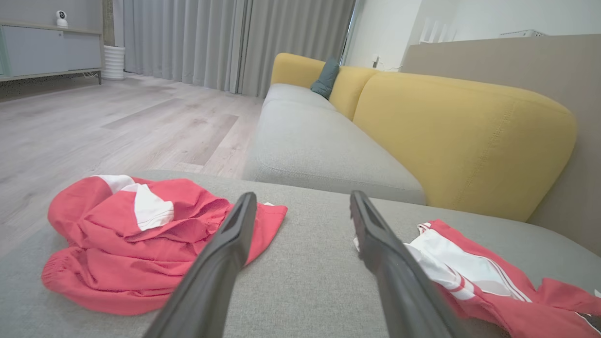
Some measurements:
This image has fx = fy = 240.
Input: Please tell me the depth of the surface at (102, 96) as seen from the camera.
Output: 2.073 meters
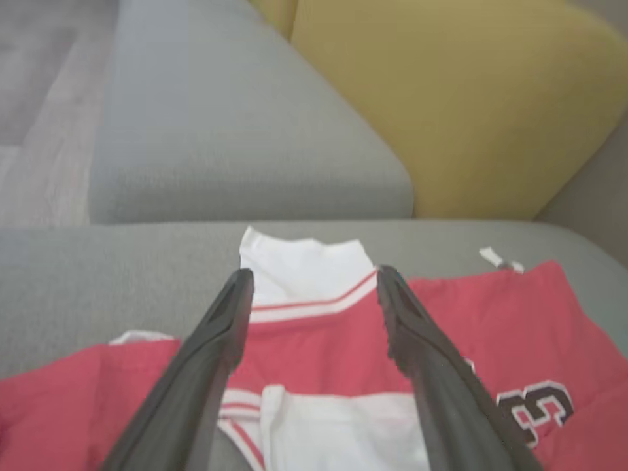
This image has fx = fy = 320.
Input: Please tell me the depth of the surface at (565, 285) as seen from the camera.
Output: 0.387 meters
